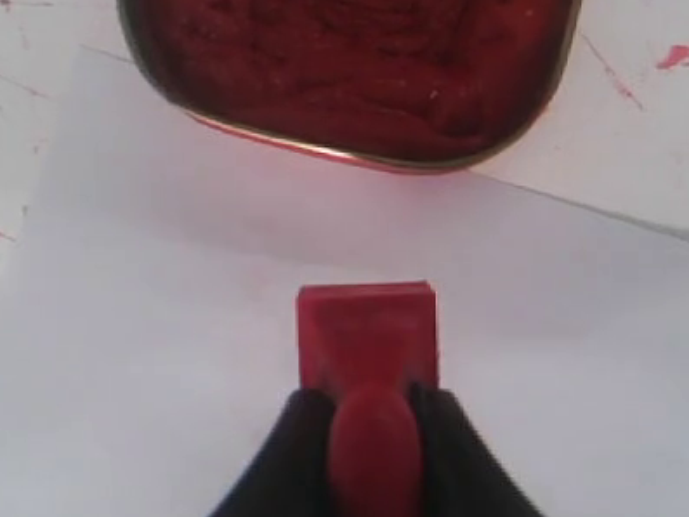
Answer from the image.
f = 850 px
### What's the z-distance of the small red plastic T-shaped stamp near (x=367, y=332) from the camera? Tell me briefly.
Roughly 12.1 cm from the viewpoint.

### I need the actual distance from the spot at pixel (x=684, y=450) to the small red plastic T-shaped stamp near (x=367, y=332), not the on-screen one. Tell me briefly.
The distance is about 9.2 cm.

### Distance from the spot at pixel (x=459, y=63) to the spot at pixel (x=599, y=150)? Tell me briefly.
I'd say 3.6 cm.

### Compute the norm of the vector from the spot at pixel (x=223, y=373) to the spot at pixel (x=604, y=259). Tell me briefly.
roughly 8.3 cm

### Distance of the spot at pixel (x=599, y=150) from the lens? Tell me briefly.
It's roughly 17.5 cm from the lens.

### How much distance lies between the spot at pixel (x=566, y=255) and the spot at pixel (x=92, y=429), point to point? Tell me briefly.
Approximately 10.6 cm.

